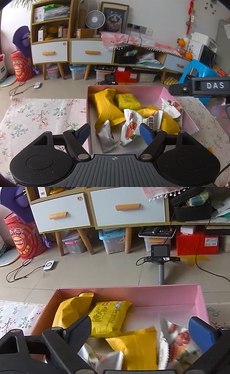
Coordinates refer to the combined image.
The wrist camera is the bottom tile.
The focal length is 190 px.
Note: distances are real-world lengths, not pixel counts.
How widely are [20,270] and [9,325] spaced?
979 millimetres

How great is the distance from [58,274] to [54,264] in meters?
0.133

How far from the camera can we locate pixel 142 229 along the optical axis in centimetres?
96.8

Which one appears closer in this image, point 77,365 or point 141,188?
point 77,365

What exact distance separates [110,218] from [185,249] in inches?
16.60

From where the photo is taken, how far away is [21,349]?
0.071m

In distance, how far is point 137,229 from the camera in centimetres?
102.6

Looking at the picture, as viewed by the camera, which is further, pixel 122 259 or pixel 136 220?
pixel 122 259

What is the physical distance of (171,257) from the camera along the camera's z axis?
831mm

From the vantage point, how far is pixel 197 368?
0.057 m

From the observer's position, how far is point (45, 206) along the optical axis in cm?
96.0

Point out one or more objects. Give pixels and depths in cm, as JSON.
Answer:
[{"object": "flat yellow pack", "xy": [108, 314], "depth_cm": 27.7}]

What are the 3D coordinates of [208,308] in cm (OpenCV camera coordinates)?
(15.4, 4.8, 28.3)

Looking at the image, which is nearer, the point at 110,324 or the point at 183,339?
the point at 183,339

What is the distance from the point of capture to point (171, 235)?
906 millimetres

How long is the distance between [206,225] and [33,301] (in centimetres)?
97.1

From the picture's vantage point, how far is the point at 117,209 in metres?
0.882

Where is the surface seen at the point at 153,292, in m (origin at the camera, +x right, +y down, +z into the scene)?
(0.061, 0.019, 0.296)
